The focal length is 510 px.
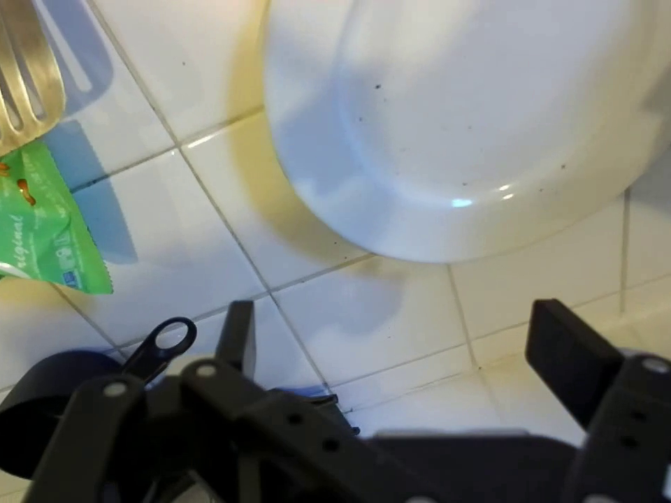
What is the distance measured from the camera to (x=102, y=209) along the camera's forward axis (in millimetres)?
268

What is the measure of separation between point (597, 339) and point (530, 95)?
0.16 metres

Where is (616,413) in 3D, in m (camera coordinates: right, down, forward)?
(0.050, 0.029, 0.096)

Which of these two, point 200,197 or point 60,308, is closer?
point 200,197

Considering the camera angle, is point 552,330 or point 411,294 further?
point 411,294

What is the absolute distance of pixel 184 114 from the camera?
24.4 centimetres

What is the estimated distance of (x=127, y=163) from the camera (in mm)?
255

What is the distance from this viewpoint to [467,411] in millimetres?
440

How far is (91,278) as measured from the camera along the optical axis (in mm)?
260

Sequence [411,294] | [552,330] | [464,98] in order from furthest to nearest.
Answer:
1. [411,294]
2. [464,98]
3. [552,330]

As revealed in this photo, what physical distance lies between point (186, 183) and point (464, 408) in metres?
0.30

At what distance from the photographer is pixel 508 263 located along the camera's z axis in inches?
13.39

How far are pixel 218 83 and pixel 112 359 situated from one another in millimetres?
208

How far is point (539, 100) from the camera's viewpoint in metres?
0.26

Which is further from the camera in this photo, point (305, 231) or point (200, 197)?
point (305, 231)

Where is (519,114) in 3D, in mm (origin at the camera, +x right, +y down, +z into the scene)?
(90, -68, 262)

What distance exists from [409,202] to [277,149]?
0.261ft

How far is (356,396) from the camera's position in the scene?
1.339 feet

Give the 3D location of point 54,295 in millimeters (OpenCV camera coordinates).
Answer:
(-170, 27, 299)

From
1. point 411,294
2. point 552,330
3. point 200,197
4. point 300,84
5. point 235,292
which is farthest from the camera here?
point 411,294

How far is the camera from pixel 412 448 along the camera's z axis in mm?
94

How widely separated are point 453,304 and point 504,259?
46 millimetres

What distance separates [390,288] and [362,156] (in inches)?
4.34
